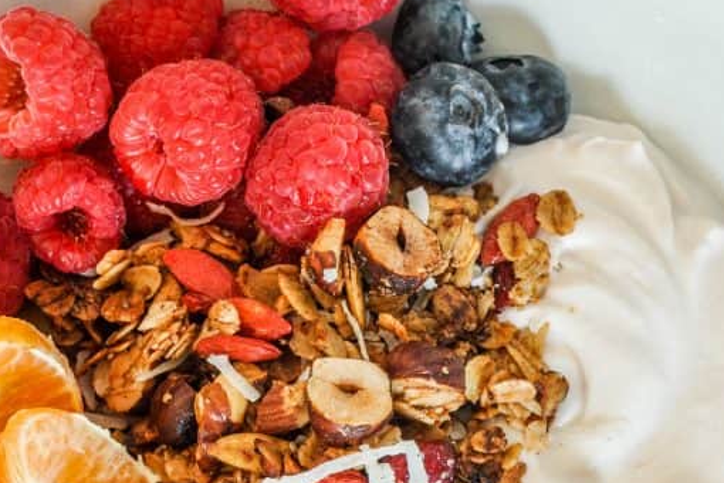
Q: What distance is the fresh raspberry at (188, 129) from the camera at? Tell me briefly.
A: It's roughly 27.9 cm from the lens.
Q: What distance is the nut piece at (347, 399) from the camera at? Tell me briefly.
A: It's roughly 27.9 cm from the lens.
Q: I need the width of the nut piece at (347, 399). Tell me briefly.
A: The nut piece at (347, 399): about 1.2 cm.
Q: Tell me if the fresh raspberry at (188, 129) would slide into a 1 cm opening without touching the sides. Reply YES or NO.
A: NO
